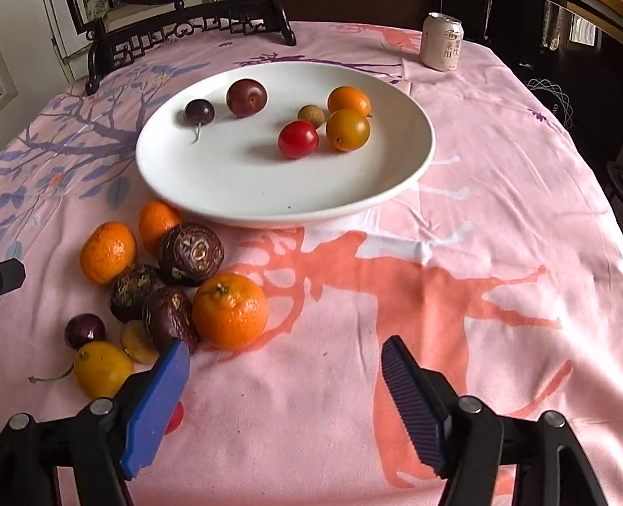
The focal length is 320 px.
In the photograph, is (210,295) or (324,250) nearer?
(210,295)

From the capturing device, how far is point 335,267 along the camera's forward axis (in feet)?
0.665

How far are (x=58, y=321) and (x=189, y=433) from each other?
0.129m

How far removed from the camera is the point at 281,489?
12.3cm

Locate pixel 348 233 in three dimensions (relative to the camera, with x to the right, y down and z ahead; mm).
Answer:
(25, -13, 217)

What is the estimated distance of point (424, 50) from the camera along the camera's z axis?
41.1 cm

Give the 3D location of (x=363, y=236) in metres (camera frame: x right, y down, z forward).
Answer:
(0.036, -0.011, 0.215)

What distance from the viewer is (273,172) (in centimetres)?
24.8

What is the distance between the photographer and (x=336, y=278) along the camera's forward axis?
7.78 inches

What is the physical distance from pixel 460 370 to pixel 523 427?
0.319 feet

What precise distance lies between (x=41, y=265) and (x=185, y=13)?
0.503 m

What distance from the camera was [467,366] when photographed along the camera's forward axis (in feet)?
0.521

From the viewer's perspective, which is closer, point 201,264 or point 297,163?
point 201,264

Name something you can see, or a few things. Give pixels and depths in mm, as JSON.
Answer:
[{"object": "pink printed cloth", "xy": [473, 283], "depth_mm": 185}, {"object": "red tomato", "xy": [299, 139], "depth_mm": 238}, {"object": "dark stand", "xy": [190, 19], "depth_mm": 441}, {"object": "white plate", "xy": [239, 190], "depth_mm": 235}, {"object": "drink can", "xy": [442, 42], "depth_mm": 377}]

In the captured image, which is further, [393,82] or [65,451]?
[393,82]

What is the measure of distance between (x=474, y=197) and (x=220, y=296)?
0.694 ft

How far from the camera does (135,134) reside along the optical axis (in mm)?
305

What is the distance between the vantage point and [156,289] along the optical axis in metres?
0.171
